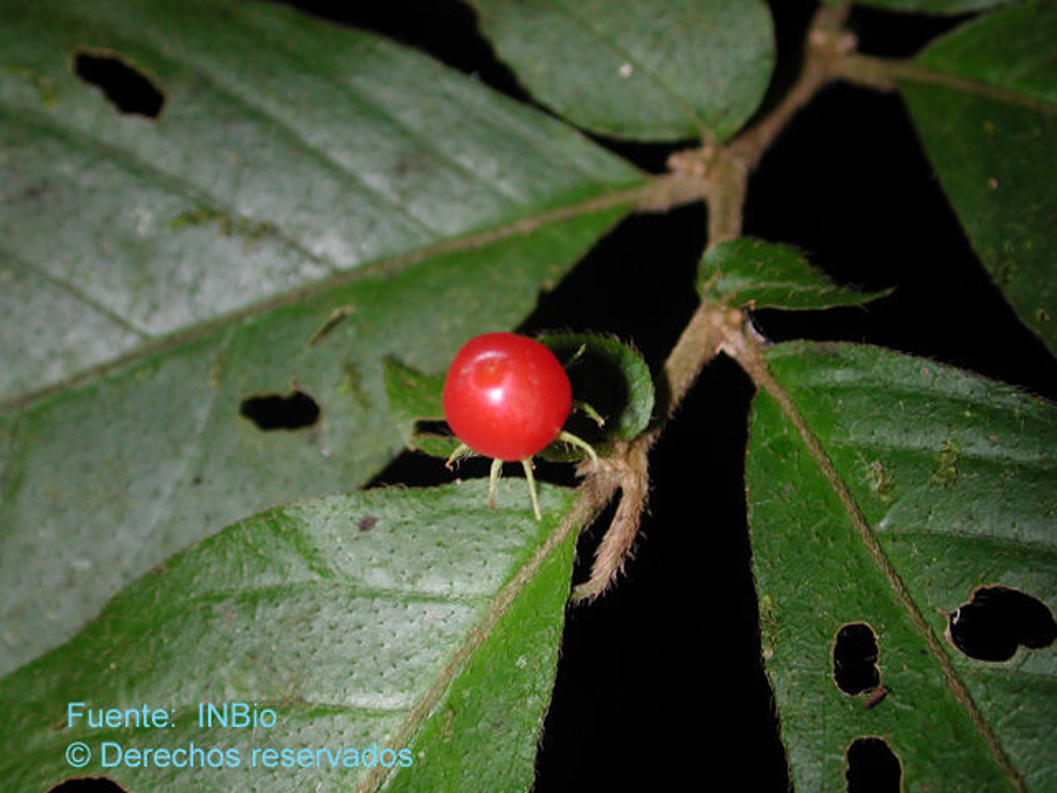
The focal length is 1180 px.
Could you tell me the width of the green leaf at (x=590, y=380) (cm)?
about 0.8 cm
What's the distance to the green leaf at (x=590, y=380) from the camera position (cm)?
about 8.2 cm
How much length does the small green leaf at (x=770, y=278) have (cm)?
about 1.4 cm
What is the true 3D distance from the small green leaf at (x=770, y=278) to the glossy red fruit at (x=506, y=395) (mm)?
about 25 mm
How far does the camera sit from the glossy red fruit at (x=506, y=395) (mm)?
about 71 mm
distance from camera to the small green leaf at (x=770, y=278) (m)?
about 0.085 m
